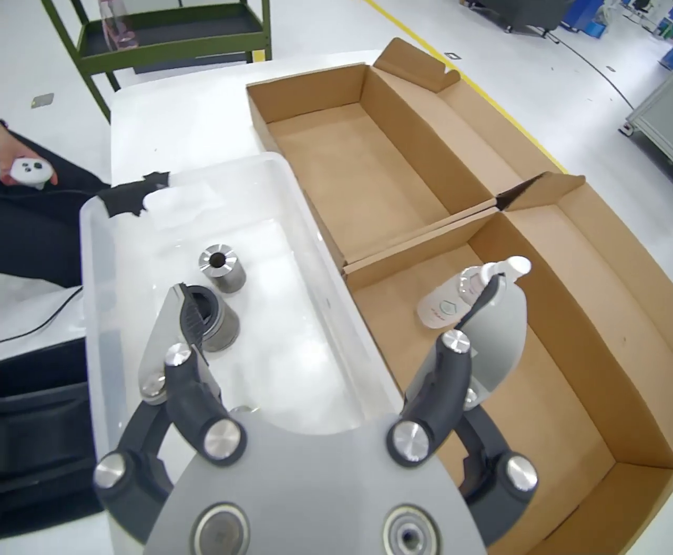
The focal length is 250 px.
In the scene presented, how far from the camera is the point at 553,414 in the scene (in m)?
0.254

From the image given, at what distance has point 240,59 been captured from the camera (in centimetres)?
163.7

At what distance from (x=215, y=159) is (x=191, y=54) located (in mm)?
844

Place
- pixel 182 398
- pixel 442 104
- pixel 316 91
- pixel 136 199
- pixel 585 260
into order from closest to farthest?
pixel 182 398 → pixel 136 199 → pixel 585 260 → pixel 316 91 → pixel 442 104

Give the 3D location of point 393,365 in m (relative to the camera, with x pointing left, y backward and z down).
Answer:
(-0.071, -0.268, 0.106)

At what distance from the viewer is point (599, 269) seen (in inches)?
12.56

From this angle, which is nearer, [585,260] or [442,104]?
[585,260]

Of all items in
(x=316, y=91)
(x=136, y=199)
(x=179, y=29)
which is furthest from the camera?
(x=179, y=29)

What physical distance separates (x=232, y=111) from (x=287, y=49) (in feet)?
6.017

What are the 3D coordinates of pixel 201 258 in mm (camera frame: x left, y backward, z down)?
(128, -257, -8)

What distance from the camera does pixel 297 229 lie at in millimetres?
278

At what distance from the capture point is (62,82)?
1489 mm

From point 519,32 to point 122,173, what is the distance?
3.906 metres

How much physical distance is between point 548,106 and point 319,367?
2530 millimetres

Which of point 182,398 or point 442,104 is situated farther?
point 442,104

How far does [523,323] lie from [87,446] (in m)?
0.748

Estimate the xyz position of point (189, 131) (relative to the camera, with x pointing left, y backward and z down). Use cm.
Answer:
(22.8, -41.0, -22.5)

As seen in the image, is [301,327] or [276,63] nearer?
[301,327]

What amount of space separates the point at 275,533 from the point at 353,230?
1.032ft

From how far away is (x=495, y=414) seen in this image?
25.2 cm

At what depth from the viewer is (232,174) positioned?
258 mm

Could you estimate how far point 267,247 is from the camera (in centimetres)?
32.2

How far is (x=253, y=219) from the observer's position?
1.079 feet
